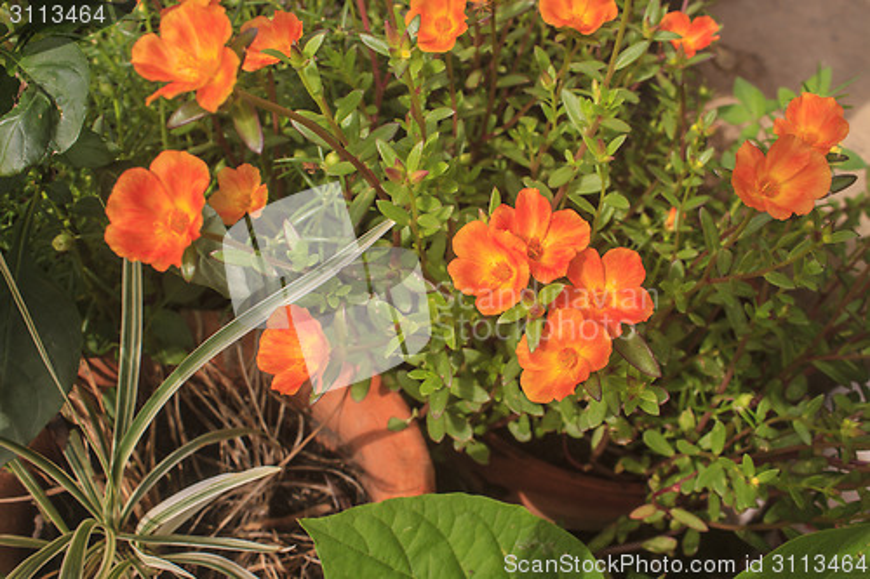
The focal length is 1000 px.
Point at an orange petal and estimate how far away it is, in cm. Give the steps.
Pixel: (561, 246)
Edges: (542, 282), (576, 214)
Span in the image = √((576 − 542)² + (282 − 214)²) = 76 px
Actual span ≈ 2.5 cm
Distance from the camera = focal length × actual span / span in the image = 1000 × 2.5 / 76 = 32.9 cm
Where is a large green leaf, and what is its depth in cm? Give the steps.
Pixel: (60, 84)
Edges: (49, 39), (72, 145)
Span in the image = √((72 − 49)² + (145 − 39)²) = 108 px
Actual span ≈ 3.9 cm
Distance from the camera = focal length × actual span / span in the image = 1000 × 3.9 / 108 = 36.1 cm
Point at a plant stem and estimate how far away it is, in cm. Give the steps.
Pixel: (321, 134)
Edges: (237, 89), (388, 195)
Span in the image = √((388 − 237)² + (195 − 89)²) = 184 px
Actual span ≈ 6.5 cm
Distance from the camera = focal length × actual span / span in the image = 1000 × 6.5 / 184 = 35.3 cm
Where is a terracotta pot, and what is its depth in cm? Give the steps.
Pixel: (352, 425)
Edges: (187, 313), (434, 482)
Span in the image = √((434 − 187)² + (482 − 313)²) = 299 px
Actual span ≈ 12.4 cm
Distance from the camera = focal length × actual span / span in the image = 1000 × 12.4 / 299 = 41.5 cm
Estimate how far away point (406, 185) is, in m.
0.347
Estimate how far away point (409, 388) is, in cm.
40.4
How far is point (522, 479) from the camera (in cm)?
48.3
